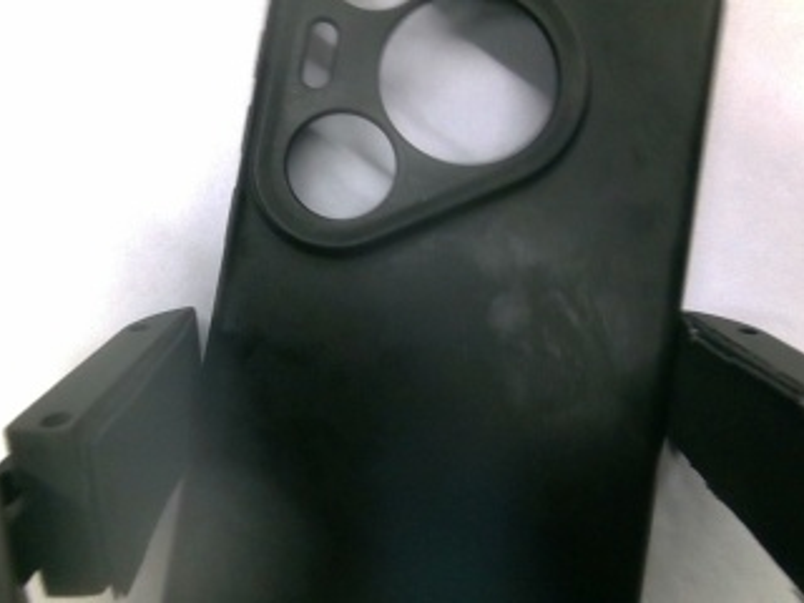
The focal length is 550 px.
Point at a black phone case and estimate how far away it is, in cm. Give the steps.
Location: (438, 355)
Opposite edges: (224, 271), (678, 331)
Apparent size = √((678 − 224)² + (331 − 271)²) = 458 px
True size ≈ 6.8 cm
Depth = focal length × true size ÷ apparent size = 550 × 6.8 ÷ 458 = 8.2 cm
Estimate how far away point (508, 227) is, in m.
0.08
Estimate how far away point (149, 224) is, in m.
0.10
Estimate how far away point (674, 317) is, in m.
0.08
